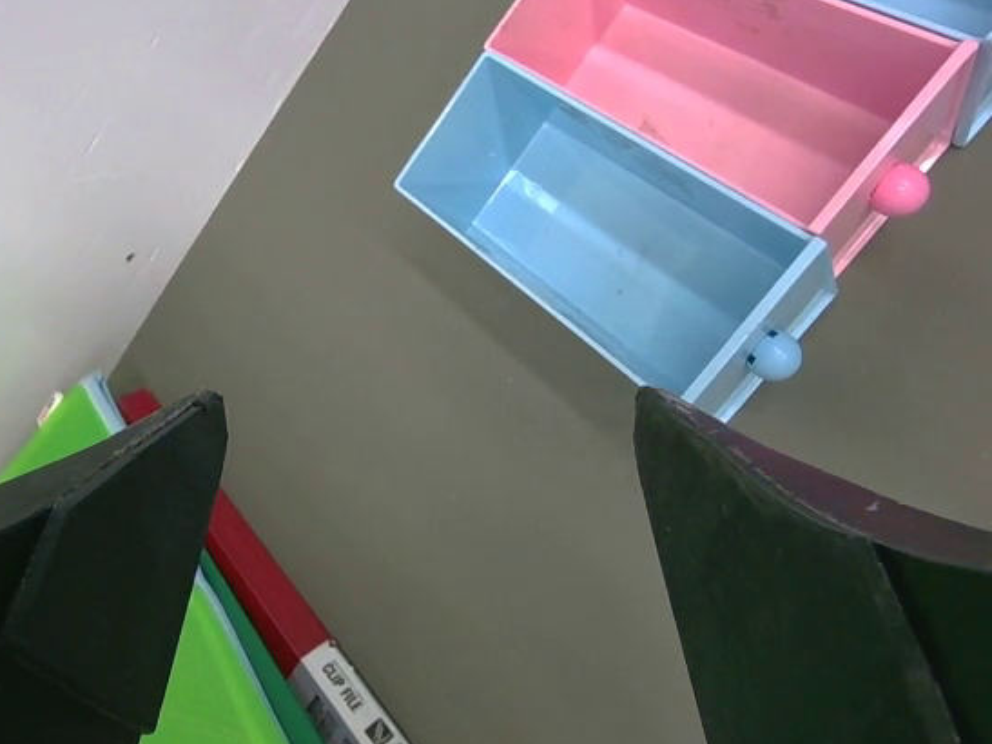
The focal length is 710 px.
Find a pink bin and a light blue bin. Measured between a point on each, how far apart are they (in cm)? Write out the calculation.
Pink bin: pixel (813, 102), depth ≈ 31.2 cm
Light blue bin: pixel (691, 287), depth ≈ 32.2 cm
Gap across the image ≈ 9.6 cm
Depth gap = 32.2 − 31.2 = 1.0 cm
Straight-line distance = √(gap across the image² + depth gap²) = √(9.6² + 1.0²) = 9.7 cm
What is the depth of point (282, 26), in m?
0.46
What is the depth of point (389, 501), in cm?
38.0
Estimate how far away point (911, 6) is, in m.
0.30
